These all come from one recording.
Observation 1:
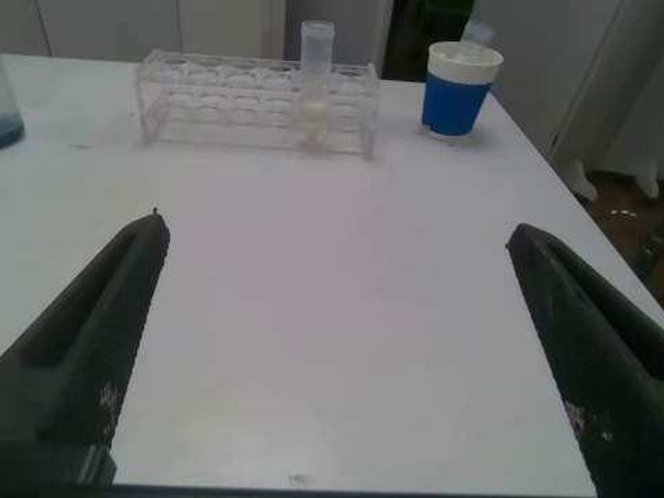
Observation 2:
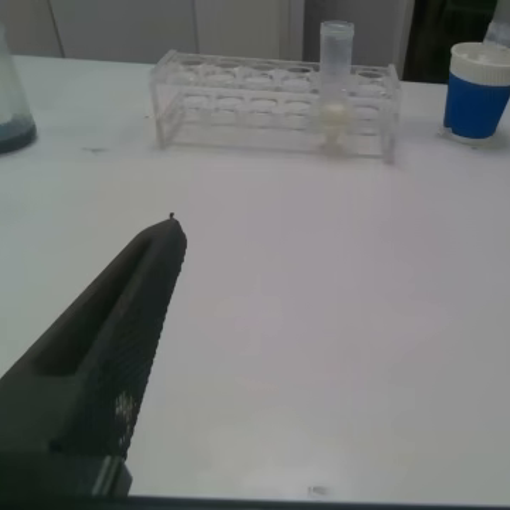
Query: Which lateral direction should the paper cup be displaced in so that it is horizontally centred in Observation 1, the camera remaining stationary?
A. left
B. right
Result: A.
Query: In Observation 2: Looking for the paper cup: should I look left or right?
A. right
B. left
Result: A.
